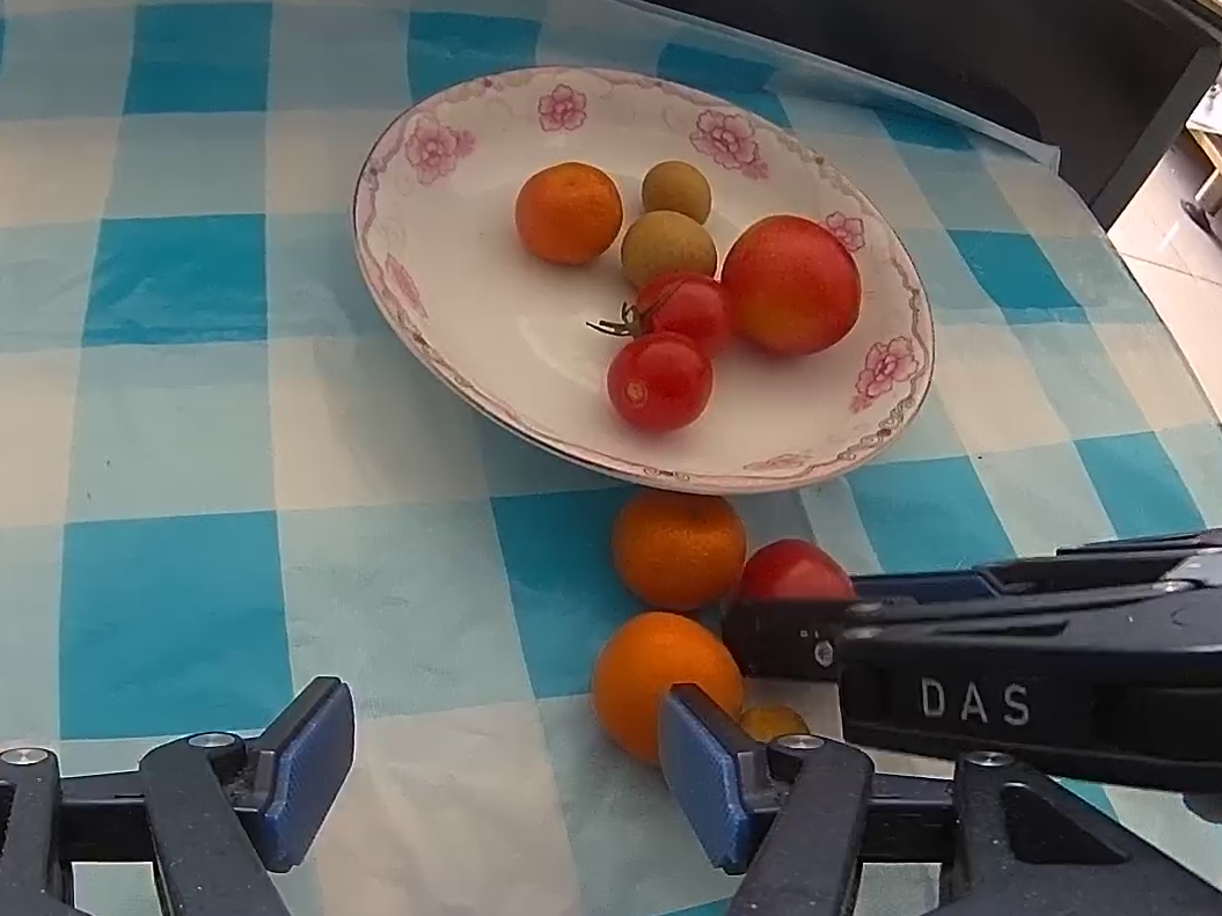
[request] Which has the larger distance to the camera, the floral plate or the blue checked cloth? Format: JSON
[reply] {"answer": "floral plate"}
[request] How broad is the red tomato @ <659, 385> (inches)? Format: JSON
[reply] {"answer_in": 1.1}
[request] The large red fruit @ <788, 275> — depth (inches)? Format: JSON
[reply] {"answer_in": 9.6}
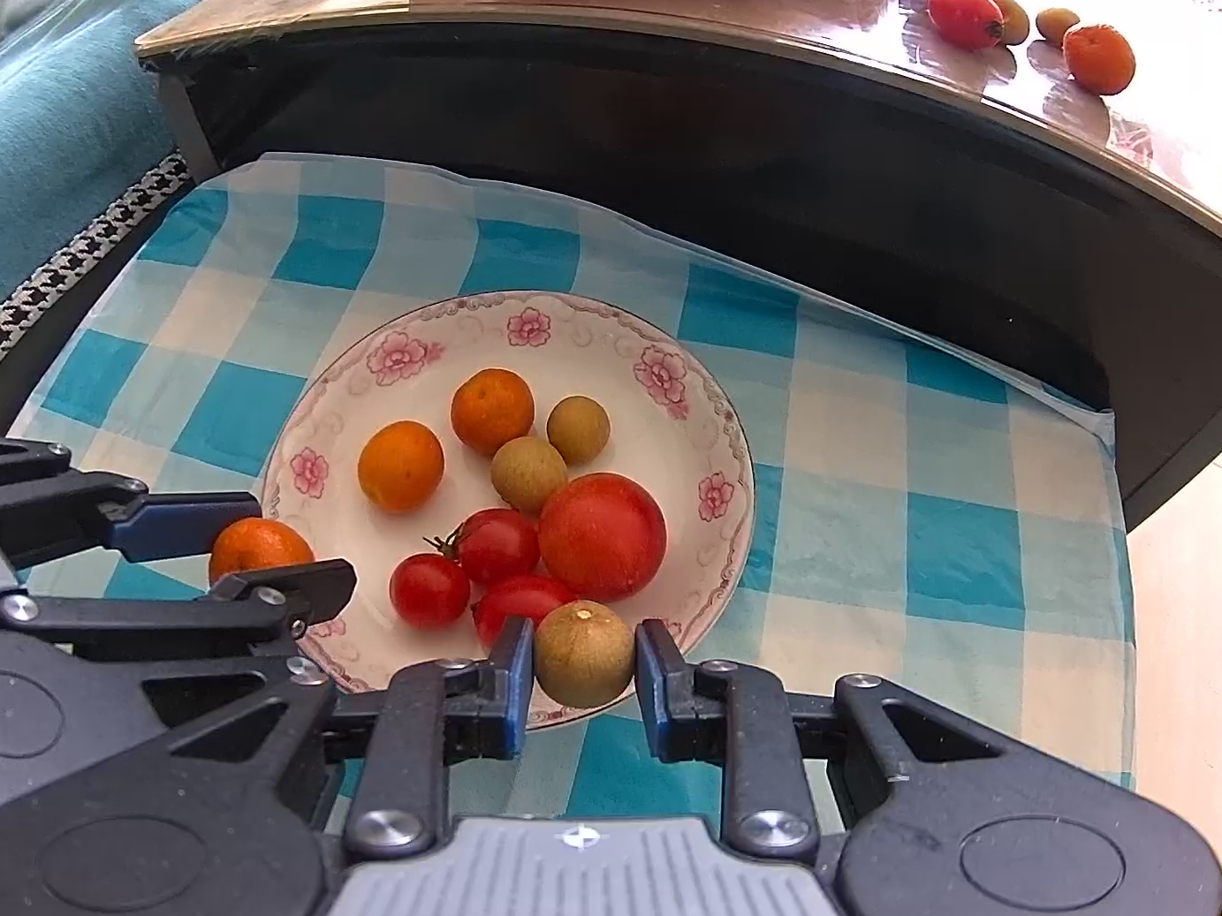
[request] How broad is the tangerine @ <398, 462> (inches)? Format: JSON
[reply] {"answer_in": 1.4}
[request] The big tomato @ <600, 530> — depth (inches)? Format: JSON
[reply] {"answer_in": 8.4}
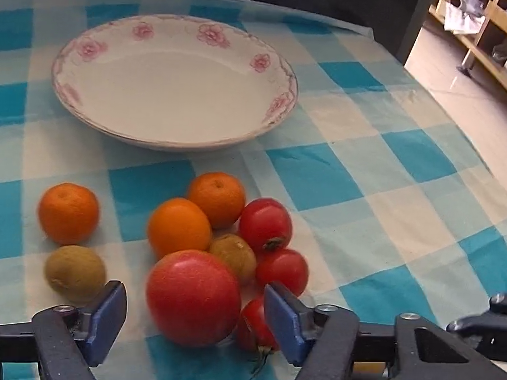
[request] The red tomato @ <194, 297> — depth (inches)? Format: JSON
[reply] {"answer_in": 5.7}
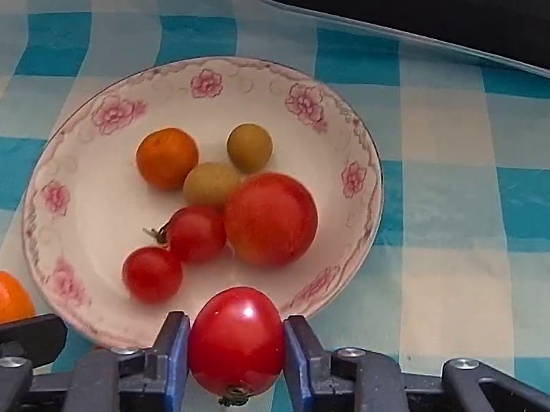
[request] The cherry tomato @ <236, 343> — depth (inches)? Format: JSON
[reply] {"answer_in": 5.2}
